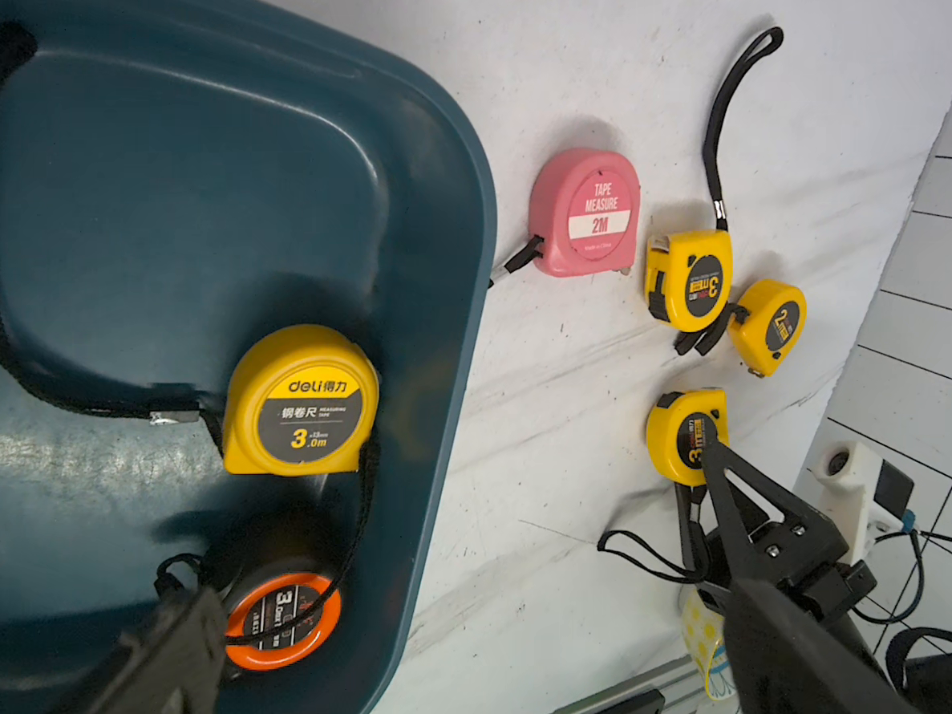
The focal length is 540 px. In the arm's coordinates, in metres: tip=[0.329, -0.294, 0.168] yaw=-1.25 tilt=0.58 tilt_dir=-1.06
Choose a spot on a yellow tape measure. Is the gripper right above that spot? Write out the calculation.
Yellow tape measure: at (300, 415)
Spot straight below the gripper: (247, 322)
Gap right in the image ~ 0.009 m
Gap up in the image ~ -0.027 m
Image right, in the arm's axes = (cos(yaw), sin(yaw)) = (cos(-1.25), sin(-1.25)) = (0.315, -0.949)
Image up, in the arm's axes = (-sin(yaw), cos(yaw)) = (0.949, 0.315)
Move = gap right * image right + gap up * image up = 0.009 * (0.315, -0.949) + (-0.027) * (0.949, 0.315) = (-0.023, -0.017) m
Goal = tip + move = (0.329, -0.294) + (-0.023, -0.017) = (0.306, -0.311) m
Distance to move = sqrt((-0.023)**2 + (-0.017)**2) = 0.029 m
Lined up (within 0.02 m)? 0.029 >= 0.02, so no
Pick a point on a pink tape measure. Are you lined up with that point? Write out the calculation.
Pink tape measure: at (584, 204)
Spot straight below the gripper: (247, 322)
Gap right in the image ~ 0.154 m
Gap up in the image ~ 0.030 m
Image right, in the arm's axes = (cos(yaw), sin(yaw)) = (cos(-1.25), sin(-1.25)) = (0.315, -0.949)
Image up, in the arm's axes = (-sin(yaw), cos(yaw)) = (0.949, 0.315)
Move = gap right * image right + gap up * image up = 0.154 * (0.315, -0.949) + 0.030 * (0.949, 0.315) = (0.077, -0.137) m
Goal = tip + move = (0.329, -0.294) + (0.077, -0.137) = (0.406, -0.431) m
Distance to move = sqrt(0.077**2 + (-0.137)**2) = 0.157 m
Lined up (within 0.02 m)? 0.157 >= 0.02, so no
